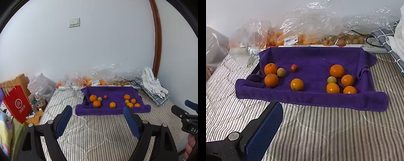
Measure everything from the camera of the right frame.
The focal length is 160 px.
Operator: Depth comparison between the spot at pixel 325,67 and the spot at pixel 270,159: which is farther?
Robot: the spot at pixel 325,67
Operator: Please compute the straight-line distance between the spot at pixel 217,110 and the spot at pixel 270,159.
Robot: 24 centimeters
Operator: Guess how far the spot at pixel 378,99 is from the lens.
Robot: 33 centimeters
